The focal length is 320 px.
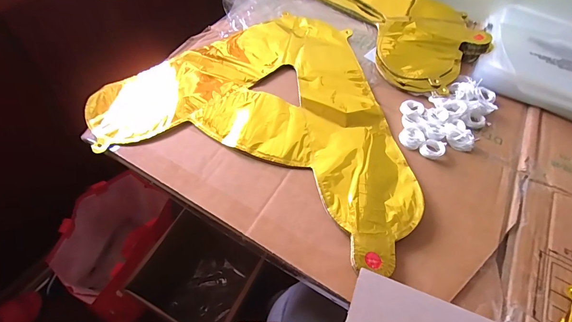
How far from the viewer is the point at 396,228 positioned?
324mm

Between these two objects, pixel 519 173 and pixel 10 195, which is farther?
pixel 10 195

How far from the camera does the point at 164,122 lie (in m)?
0.392

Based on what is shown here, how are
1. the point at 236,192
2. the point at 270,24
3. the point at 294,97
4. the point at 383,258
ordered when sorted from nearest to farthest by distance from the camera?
the point at 383,258
the point at 236,192
the point at 294,97
the point at 270,24

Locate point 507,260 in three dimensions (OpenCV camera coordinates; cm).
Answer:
(22.8, 10.3, 33.6)

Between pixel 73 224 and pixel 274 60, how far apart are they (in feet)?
1.964

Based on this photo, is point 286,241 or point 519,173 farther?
point 519,173

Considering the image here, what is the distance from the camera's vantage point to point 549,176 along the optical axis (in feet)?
1.299

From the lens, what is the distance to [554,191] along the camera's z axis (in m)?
0.384

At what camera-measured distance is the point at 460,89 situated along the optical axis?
45.7 centimetres

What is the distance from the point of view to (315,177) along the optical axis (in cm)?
36.0

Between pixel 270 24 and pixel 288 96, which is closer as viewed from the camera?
pixel 288 96

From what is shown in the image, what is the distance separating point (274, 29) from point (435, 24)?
0.901 feet

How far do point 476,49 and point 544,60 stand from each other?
98 mm

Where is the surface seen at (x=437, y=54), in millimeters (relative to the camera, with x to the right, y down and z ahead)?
(234, -166, 500)

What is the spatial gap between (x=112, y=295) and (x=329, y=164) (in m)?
0.604

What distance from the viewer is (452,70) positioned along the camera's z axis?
476 mm

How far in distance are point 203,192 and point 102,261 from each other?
0.804 metres

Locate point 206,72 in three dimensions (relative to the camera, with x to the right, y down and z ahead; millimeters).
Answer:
(-111, -125, 444)

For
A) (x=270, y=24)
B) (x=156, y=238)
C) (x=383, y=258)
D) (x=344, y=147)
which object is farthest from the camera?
(x=156, y=238)

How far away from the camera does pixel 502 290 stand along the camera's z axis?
0.319m

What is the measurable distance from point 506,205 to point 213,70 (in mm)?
401

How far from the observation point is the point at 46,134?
1.159m
